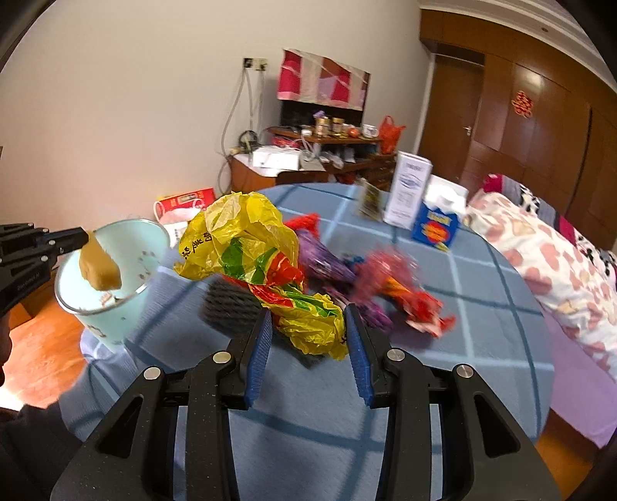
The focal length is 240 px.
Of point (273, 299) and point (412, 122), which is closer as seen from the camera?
point (273, 299)

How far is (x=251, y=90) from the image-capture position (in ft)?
4.205

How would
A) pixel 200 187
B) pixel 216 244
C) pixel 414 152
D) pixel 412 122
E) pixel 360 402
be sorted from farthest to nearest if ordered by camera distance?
1. pixel 414 152
2. pixel 412 122
3. pixel 200 187
4. pixel 360 402
5. pixel 216 244

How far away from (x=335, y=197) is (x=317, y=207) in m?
0.065

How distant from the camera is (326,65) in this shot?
51.36 inches

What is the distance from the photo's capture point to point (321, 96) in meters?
1.450

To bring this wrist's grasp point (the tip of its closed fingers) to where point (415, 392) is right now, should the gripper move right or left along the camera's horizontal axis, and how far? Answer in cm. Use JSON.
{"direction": "right", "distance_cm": 3.1}

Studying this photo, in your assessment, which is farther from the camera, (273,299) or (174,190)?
(174,190)

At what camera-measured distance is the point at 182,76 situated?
0.936 m

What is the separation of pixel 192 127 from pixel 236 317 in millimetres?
1408

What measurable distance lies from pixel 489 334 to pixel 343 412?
0.213 metres

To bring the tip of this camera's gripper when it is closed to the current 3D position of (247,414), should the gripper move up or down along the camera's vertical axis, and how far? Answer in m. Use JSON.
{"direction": "down", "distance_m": 0.084}

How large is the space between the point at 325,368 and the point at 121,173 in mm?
1435

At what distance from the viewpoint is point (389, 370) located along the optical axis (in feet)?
0.229

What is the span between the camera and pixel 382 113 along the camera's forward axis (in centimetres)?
241.6

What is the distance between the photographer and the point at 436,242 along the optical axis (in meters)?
0.370

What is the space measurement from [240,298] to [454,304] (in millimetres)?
264

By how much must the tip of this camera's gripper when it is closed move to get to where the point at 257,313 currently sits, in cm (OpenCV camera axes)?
(-4.1, 1.5, 6.6)

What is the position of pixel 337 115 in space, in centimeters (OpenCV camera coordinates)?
(25.9, -110.2, 167.1)

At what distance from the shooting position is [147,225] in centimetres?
36.3

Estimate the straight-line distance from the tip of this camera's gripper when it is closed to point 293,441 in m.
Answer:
0.099

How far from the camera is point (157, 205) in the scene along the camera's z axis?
1.101 meters

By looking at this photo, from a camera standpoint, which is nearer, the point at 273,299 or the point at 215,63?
the point at 273,299

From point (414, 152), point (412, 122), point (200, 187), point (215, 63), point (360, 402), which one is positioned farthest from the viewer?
point (414, 152)

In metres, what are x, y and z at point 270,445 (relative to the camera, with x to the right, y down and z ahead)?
(-0.024, 0.135, 0.126)

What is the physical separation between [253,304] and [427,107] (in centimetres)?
430.5

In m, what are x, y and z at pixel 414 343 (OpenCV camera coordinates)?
(0.114, 0.095, 0.218)
